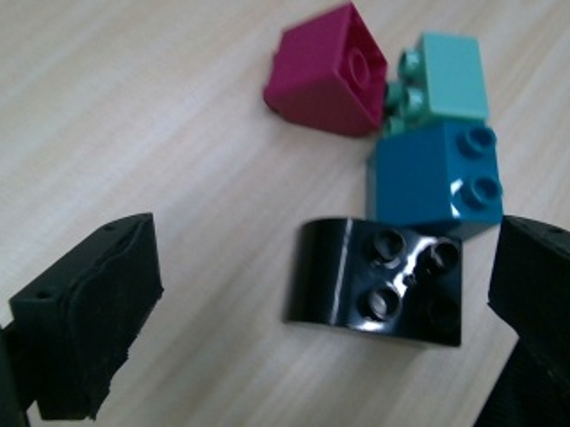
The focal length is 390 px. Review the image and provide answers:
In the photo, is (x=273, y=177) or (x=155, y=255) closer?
(x=155, y=255)

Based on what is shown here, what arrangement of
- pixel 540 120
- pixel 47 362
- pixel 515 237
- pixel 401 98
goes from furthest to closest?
pixel 540 120, pixel 401 98, pixel 515 237, pixel 47 362

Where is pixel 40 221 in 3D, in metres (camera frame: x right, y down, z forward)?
(-0.079, 0.003, 0.125)

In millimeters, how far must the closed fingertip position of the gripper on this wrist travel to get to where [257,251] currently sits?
25

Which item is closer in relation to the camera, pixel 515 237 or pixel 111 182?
pixel 515 237

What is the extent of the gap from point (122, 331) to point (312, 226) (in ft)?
0.21

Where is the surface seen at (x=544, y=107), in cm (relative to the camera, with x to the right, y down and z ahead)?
(10.8, -4.4, 15.8)

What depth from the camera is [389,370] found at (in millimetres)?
118

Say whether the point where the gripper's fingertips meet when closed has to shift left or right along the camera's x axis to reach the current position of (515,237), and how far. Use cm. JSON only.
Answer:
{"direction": "right", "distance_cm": 3.9}

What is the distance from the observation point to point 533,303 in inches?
3.10

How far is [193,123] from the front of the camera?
14.2 cm

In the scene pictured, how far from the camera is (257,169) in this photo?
13.8 centimetres

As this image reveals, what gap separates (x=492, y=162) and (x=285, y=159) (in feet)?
0.22

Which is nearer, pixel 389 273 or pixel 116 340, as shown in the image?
pixel 116 340

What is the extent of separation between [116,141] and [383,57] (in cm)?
10.3

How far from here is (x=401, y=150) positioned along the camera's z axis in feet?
0.40

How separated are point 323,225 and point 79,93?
10.3cm

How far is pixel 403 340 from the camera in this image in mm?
107

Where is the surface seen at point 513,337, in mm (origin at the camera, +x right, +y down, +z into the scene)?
(75, 41, 125)

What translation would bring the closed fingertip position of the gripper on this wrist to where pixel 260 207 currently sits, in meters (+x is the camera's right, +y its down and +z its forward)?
(-0.019, -0.010, 0.020)

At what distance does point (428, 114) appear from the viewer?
0.12 meters

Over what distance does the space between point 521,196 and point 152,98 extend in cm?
14.2

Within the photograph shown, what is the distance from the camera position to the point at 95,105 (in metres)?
0.14

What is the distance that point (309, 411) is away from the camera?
11.3 cm

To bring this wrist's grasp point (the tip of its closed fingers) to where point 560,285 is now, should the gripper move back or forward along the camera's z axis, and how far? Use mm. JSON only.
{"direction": "back", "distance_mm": 42}

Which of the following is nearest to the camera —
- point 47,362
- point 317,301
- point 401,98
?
point 47,362

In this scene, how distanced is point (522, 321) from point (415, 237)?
0.116 feet
